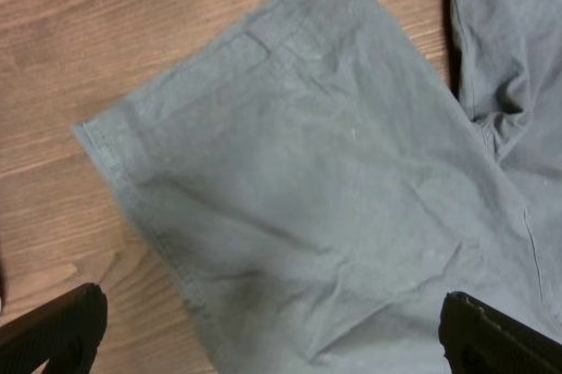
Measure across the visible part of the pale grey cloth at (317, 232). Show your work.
Real span ≈ 34.1 cm
Endpoints: (191, 308), (513, 115)
Span in the image = √((513 − 191)² + (308 − 115)²) = 375 px
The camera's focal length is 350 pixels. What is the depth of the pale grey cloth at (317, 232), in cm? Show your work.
Depth = focal length × real span / span in the image = 350 × 34.1 / 375 = 31.8 cm
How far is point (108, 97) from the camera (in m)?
0.30
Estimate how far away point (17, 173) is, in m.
0.30
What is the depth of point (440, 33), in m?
0.32
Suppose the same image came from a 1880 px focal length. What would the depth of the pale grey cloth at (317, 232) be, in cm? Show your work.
Depth = focal length × real span / span in the image = 1880 × 34.1 / 375 = 171.0 cm
